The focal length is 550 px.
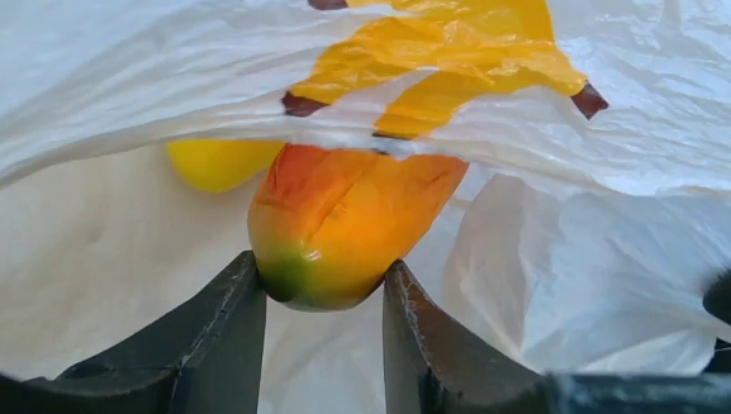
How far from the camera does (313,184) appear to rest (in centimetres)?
12.1

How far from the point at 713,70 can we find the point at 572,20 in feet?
0.104

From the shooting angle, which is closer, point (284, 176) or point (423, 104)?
point (423, 104)

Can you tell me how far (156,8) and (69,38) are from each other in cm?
1.6

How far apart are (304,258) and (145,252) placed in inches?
5.43

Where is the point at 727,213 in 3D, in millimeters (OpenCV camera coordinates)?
(86, 2, 132)

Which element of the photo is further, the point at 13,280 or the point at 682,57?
the point at 13,280

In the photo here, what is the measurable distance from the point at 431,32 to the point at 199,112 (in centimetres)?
4.2

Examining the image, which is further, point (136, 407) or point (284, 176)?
point (284, 176)

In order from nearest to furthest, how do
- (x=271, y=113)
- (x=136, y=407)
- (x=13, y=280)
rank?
(x=136, y=407) < (x=271, y=113) < (x=13, y=280)

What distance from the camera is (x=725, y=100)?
0.359 ft

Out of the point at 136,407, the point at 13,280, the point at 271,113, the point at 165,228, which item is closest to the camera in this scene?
the point at 136,407

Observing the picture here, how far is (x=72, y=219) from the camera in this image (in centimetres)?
21.6

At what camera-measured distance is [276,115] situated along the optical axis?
0.094 meters

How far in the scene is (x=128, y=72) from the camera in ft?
0.298

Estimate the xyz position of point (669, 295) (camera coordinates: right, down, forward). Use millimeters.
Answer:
(81, 24, 149)

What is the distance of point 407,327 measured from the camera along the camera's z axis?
0.309 ft

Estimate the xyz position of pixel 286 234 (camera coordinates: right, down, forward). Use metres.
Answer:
(-0.018, 0.006, 0.121)

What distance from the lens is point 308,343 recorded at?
0.900 feet

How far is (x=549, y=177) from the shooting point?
0.107m

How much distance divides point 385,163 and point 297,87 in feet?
0.118

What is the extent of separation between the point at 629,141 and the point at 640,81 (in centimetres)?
1.1

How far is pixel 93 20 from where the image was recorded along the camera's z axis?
0.089 metres
